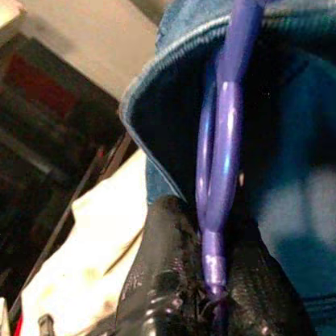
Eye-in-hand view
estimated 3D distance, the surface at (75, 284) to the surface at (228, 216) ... 50 centimetres
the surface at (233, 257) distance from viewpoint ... 7 centimetres
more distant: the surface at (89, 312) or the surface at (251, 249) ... the surface at (89, 312)
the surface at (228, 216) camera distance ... 7 centimetres
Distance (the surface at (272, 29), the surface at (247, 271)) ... 5 centimetres
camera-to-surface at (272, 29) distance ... 6 centimetres
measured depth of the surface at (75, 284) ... 51 centimetres
